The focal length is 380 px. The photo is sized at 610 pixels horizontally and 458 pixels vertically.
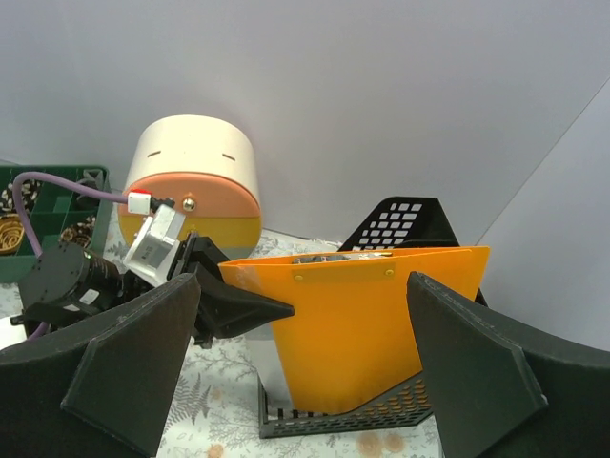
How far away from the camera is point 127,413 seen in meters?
0.09

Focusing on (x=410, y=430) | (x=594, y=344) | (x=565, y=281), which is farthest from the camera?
(x=410, y=430)

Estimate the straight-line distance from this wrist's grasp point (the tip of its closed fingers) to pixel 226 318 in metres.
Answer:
0.25

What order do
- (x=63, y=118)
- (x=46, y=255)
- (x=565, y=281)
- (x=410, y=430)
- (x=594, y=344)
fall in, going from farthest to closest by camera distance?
(x=63, y=118) → (x=410, y=430) → (x=565, y=281) → (x=594, y=344) → (x=46, y=255)

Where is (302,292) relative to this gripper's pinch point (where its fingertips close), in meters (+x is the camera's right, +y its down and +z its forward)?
(-0.001, 0.040, 0.226)

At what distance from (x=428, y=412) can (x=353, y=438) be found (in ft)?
0.40

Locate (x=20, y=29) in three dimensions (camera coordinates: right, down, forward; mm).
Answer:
(-485, -347, 631)

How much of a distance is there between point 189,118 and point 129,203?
36.6 centimetres

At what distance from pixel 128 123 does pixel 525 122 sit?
702 millimetres

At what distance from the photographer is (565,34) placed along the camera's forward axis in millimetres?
477

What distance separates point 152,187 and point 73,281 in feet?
0.82

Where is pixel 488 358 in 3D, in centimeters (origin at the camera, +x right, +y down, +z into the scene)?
(4.1, 2.8, 8.3)

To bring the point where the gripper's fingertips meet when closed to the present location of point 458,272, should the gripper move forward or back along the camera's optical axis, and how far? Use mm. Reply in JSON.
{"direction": "forward", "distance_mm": 201}

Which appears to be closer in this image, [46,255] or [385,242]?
[46,255]

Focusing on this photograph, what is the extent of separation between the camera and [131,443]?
9.1 cm

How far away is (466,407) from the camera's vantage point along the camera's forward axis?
9.4 cm

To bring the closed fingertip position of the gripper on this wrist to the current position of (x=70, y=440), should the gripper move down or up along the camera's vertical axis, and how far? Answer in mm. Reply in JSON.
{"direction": "down", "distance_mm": 20}

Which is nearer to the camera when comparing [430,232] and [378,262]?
[378,262]

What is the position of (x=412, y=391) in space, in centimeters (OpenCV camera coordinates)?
(13.6, 20.2, 47.5)

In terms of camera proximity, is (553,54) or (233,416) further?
(233,416)

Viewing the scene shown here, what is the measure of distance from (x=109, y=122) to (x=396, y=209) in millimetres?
581

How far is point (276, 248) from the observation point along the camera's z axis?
2.675ft

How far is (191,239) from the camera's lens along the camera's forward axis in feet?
1.22

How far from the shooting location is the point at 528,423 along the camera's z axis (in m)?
0.07

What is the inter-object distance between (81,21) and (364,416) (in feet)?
2.48

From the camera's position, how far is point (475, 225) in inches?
29.08

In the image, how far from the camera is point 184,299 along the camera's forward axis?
0.428ft
